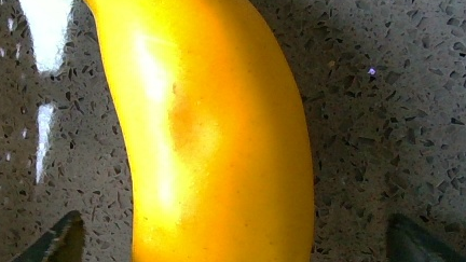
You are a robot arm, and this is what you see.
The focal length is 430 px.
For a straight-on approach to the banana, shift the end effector one centimetre left and four centimetres up.
